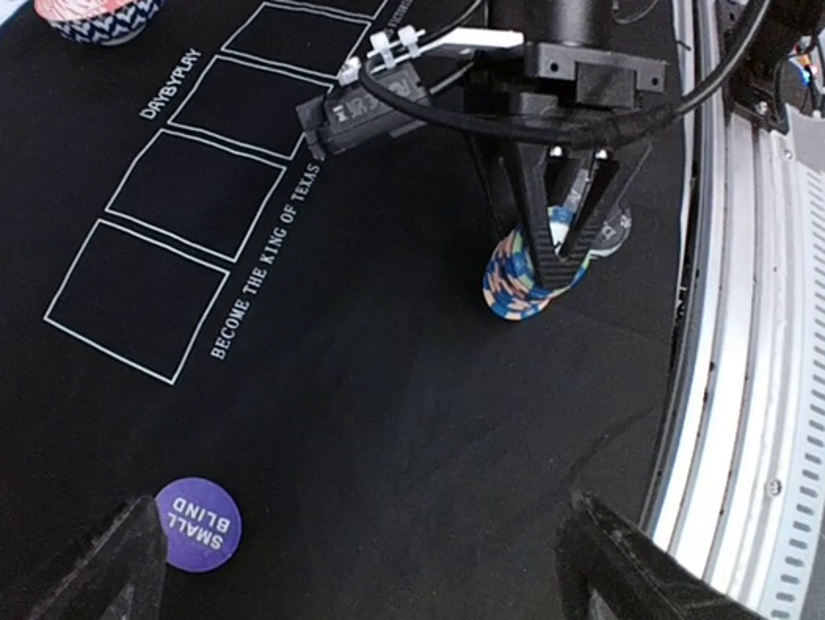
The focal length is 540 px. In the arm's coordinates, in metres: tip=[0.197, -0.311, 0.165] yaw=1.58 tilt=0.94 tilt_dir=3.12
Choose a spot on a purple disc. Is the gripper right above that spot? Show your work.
Purple disc: pixel (201, 520)
Spot straight below the gripper: (349, 527)
Gap right in the picture ≈ -0.072 m
Gap up in the picture ≈ 0.000 m
Picture right, in the arm's axes = (cos(yaw), sin(yaw)) = (cos(1.58), sin(1.58)) = (-0.009, 1.000)
Picture up, in the arm's axes = (-sin(yaw), cos(yaw)) = (-1.000, -0.009)
Move = gap right × picture right + gap up × picture up = -0.072 × (-0.009, 1.000) + 0.000 × (-1.000, -0.009) = (0.001, -0.072) m
New position = tip + move = (0.197, -0.311) + (0.001, -0.072) = (0.198, -0.383) m
Length of the move = √(0.001² + (-0.072)²) = 0.072 m
Lined up (within 0.02 m)? 0.072 ≥ 0.02, so no
